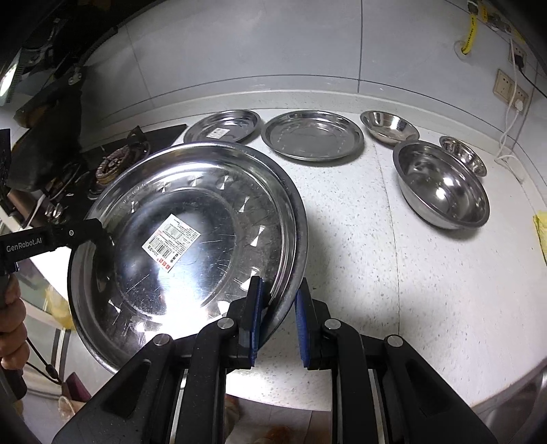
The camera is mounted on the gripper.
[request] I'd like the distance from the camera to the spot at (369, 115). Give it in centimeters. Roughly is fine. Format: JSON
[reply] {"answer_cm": 36}
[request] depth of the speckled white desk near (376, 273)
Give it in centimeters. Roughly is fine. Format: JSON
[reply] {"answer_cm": 21}
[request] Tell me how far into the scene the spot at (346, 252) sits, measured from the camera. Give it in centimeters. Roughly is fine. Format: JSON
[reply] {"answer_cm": 23}
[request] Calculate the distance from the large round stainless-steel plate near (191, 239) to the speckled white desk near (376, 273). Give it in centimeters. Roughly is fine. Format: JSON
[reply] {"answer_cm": 19}
